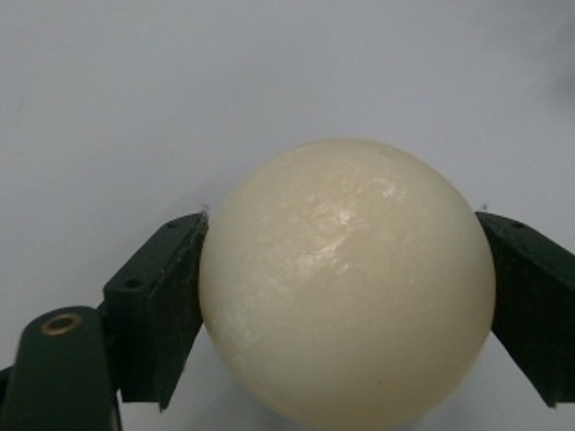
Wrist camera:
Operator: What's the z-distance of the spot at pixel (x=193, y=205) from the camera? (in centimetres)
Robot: 15.3 cm.
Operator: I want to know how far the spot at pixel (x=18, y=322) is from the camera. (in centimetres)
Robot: 13.6 cm.
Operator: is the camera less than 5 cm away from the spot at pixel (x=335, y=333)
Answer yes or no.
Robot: No.
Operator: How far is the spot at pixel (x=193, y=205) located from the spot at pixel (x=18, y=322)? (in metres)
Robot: 0.071 m.
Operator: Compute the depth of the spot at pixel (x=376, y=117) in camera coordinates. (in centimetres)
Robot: 16.9 cm.
